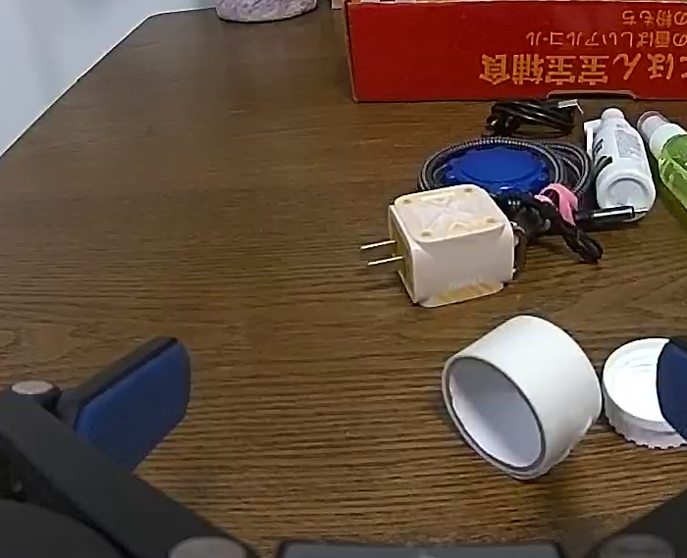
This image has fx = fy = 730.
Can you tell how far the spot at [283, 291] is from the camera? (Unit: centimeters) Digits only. 31.9
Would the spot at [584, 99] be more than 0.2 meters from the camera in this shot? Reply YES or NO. YES
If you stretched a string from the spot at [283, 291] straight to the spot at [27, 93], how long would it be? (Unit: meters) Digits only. 0.732
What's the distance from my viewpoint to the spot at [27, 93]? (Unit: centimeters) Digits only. 88.7
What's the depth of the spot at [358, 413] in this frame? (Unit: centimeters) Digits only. 25.3
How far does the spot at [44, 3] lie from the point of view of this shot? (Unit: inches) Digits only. 32.0
